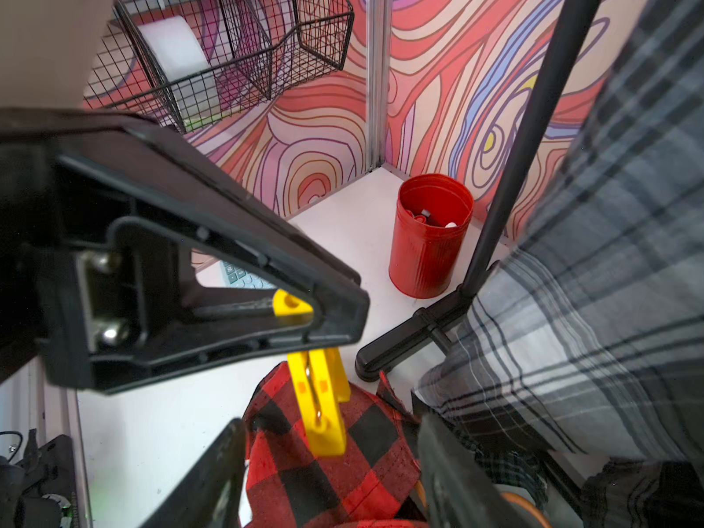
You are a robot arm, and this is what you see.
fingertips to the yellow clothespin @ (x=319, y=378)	1.7 centimeters.
